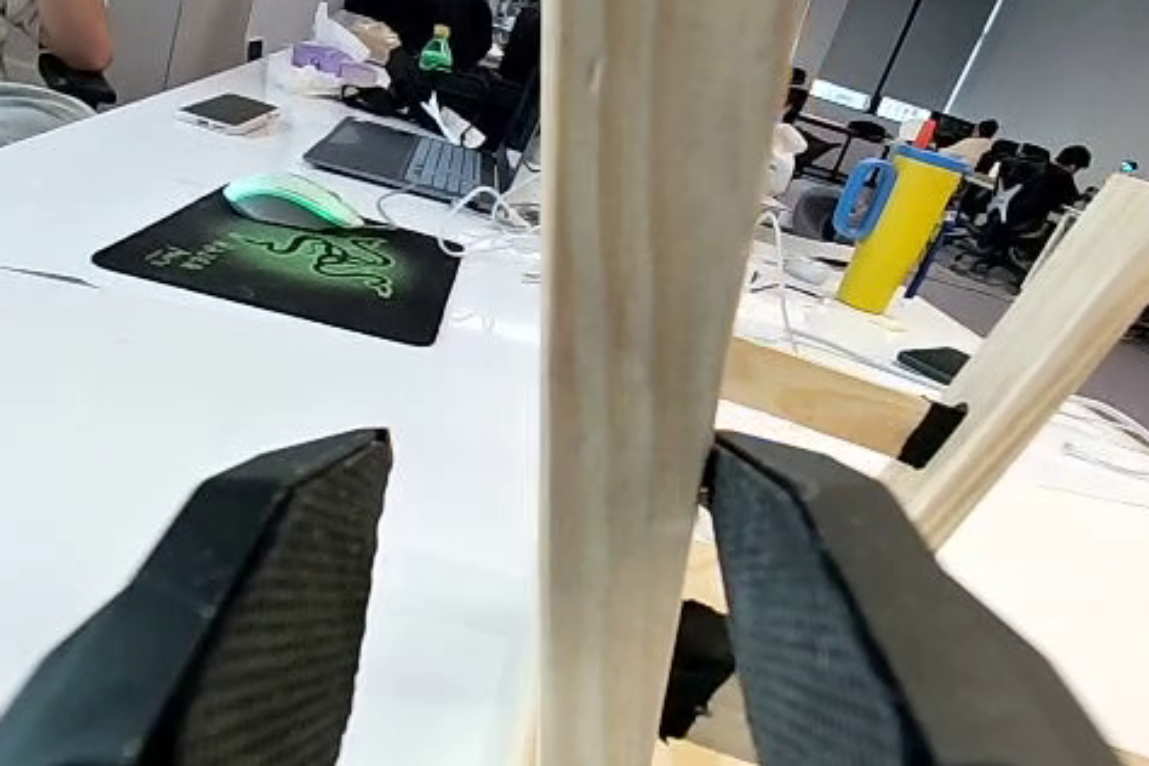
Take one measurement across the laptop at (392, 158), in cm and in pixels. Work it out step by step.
Actual span ~ 25.9 cm
Opposite edges: (319, 143), (509, 184)
Span in pixels = sqrt((509 - 319)**2 + (184 - 143)**2) = 194 px
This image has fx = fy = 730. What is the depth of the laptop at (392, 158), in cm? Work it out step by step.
Distance = focal length * actual span / span in pixels = 730 * 25.9 / 194 = 97.5 cm
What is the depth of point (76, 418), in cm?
35.5
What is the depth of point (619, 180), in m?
0.077
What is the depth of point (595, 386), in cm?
8.5
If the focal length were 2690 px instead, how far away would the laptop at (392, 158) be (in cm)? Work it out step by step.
Distance = focal length * actual span / span in pixels = 2690 * 25.9 / 194 = 359.1 cm
